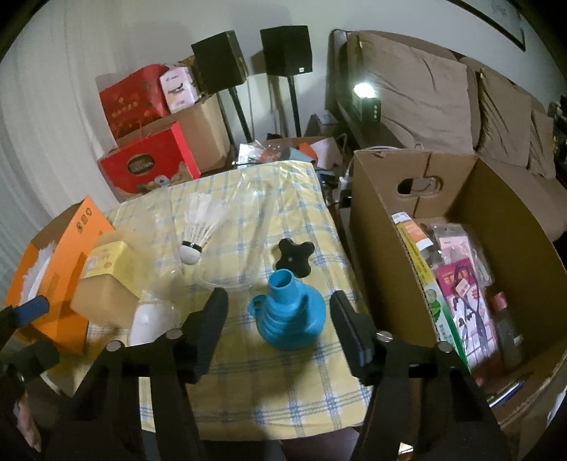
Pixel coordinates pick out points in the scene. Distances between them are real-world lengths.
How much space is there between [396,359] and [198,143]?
2.598ft

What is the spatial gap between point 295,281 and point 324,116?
90.5 centimetres

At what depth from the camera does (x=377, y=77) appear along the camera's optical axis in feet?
1.91

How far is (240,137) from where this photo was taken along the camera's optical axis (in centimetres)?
100.9

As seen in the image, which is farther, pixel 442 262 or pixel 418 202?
pixel 418 202

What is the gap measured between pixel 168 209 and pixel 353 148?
553 mm

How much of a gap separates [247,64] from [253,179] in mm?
828

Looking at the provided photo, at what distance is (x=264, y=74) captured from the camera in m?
0.83

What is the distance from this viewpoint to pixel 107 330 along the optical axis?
0.650 feet

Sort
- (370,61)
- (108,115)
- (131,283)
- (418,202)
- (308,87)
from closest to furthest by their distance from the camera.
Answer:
(131,283)
(418,202)
(108,115)
(370,61)
(308,87)

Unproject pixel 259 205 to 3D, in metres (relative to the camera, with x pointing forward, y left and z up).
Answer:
(0.312, 0.027, 0.043)

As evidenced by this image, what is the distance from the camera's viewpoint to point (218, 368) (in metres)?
0.17

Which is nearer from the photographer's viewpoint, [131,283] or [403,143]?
[131,283]

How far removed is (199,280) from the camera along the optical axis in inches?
9.38

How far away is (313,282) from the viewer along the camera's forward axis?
0.21 metres

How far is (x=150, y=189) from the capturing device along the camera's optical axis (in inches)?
26.84

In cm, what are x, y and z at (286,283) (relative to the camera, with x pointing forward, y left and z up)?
(15.2, -0.6, -3.4)

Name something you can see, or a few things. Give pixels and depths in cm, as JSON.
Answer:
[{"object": "checked tablecloth", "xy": [247, 383], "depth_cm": 15.4}, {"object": "black knob", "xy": [293, 255], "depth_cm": 21.5}, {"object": "blue funnel", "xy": [289, 316], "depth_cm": 15.4}]
